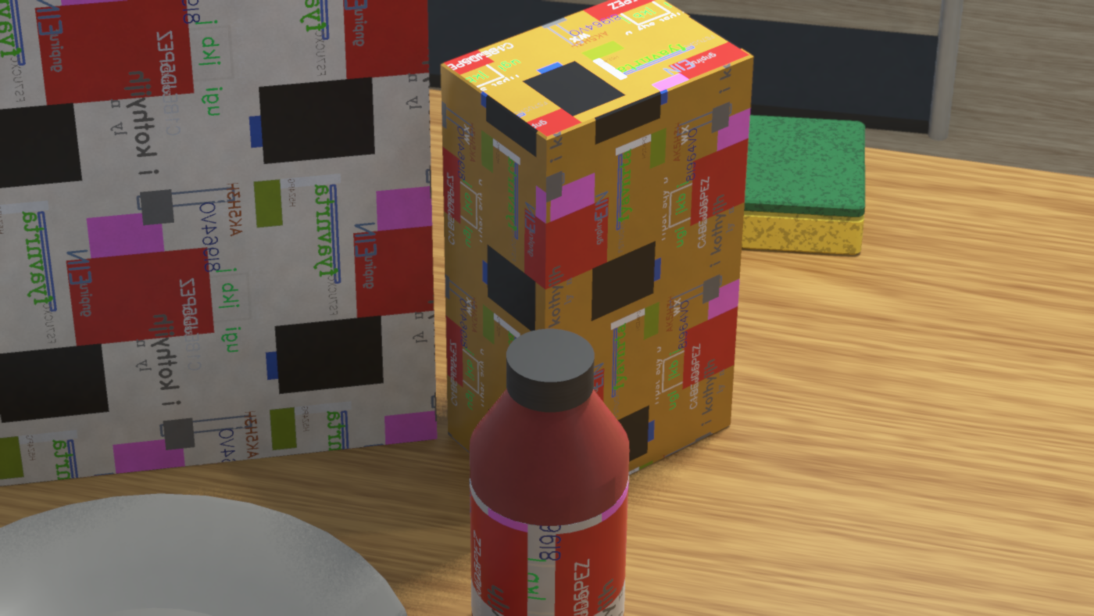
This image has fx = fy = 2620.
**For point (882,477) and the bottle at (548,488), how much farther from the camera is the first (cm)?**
15.1

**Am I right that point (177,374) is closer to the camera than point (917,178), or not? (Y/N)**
Y

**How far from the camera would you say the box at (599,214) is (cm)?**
95.6

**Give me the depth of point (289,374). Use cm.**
102.8

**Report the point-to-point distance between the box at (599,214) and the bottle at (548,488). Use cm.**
11.6

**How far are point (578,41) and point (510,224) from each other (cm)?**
7.4

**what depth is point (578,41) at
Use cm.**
97.3

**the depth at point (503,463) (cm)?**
89.7

